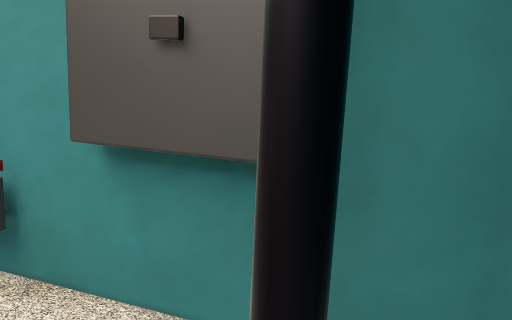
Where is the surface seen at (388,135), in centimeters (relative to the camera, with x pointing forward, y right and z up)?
(181.5, 56.3, 10.4)

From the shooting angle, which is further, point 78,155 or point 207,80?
point 78,155

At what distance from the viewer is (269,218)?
2.570ft

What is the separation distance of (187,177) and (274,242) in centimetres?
145.8

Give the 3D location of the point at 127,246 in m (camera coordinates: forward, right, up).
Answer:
(2.392, -0.719, -0.484)

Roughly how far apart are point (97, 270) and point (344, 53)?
2225mm

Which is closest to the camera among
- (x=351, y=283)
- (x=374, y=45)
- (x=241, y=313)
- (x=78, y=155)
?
(x=374, y=45)

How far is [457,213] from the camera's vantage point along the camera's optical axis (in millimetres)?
1770

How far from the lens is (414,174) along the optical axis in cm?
180.4

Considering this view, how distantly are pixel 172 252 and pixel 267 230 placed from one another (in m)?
1.617

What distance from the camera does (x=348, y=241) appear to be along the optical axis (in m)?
1.949

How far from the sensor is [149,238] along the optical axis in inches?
91.76

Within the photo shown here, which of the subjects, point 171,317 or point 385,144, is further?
point 171,317

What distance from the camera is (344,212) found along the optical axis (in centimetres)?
193.4

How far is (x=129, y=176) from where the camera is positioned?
231.1 centimetres

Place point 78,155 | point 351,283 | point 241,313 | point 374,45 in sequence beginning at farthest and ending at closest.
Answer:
point 78,155 > point 241,313 > point 351,283 > point 374,45

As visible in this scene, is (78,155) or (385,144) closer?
(385,144)

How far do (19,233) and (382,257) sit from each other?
2178 mm

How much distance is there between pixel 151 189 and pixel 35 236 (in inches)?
36.44

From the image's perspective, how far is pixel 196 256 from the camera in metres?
2.245

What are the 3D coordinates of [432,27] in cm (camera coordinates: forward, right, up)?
(169.2, 69.9, 52.4)

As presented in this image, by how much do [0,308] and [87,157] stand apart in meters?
0.952

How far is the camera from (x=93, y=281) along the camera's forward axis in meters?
2.520
